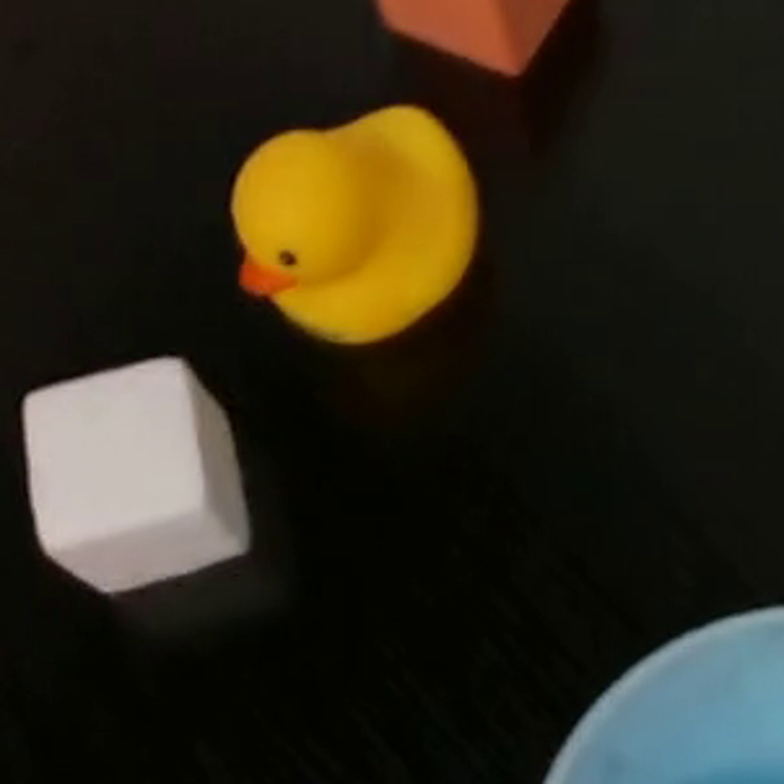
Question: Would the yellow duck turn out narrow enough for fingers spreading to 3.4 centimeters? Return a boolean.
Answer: false

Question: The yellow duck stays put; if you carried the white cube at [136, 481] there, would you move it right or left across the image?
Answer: right

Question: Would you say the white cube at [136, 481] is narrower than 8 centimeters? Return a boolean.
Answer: true

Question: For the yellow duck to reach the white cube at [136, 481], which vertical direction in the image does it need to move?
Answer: down

